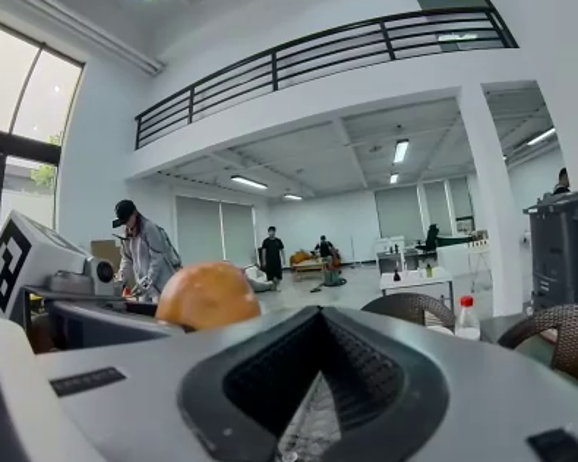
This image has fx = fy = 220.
Judging by depth only, is the point at (274, 296) nearer to the viewer than the point at (365, 139)?

no

I need to know if the point at (508, 288) is closer than 3 meters to the camera.

yes

how far away is the point at (192, 18) from the camera in this shot
(Unit: m)

The estimated depth of the point at (192, 18) from the camera is 2.93 meters.

Estimate the distance from the camera to the point at (305, 160). (Unit: m)

The camera sees the point at (305, 160) at a depth of 3.98 meters.

farther from camera: the point at (155, 114) than the point at (214, 230)?

no

What is the true 3D distance from the point at (214, 230) to the point at (508, 288) in m?

Taking depth into account, the point at (214, 230) and the point at (508, 288) are 5.73 meters apart.

Determine the distance from the point at (305, 160) to the point at (274, 296). (Unit: m)

Going straight from the point at (305, 160) to the point at (274, 296) covers 2.86 meters.

